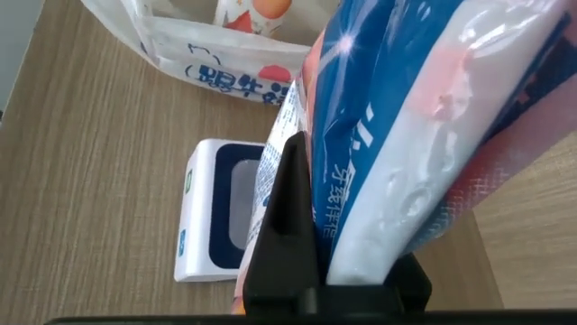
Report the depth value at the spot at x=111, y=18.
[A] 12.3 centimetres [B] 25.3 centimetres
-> B
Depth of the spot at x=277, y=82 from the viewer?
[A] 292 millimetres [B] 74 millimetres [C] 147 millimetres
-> A
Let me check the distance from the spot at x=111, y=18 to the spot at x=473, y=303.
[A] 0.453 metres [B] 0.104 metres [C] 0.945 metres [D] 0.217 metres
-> A
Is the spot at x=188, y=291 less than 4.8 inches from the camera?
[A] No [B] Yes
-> A
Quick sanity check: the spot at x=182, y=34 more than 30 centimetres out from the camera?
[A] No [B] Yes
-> A
